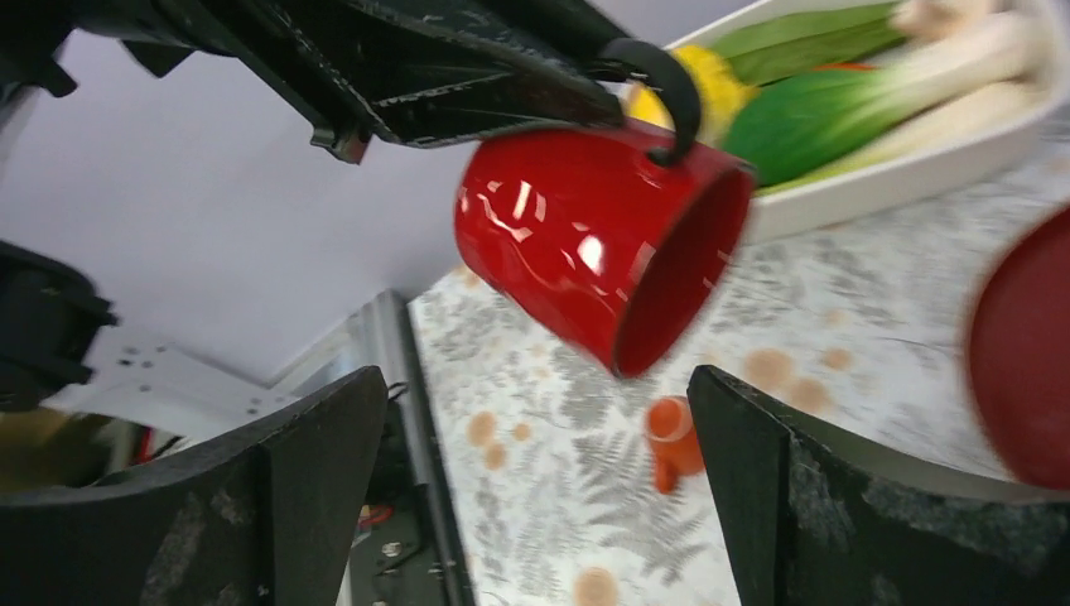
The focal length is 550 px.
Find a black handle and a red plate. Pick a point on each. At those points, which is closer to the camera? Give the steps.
Black handle: pixel (630, 56), depth ~ 15.8 cm
Red plate: pixel (1020, 331), depth ~ 38.1 cm
Comparison: 15.8 < 38.1
Closer: black handle
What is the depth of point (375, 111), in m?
0.180
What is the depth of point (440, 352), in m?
0.704
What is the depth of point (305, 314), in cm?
82.3
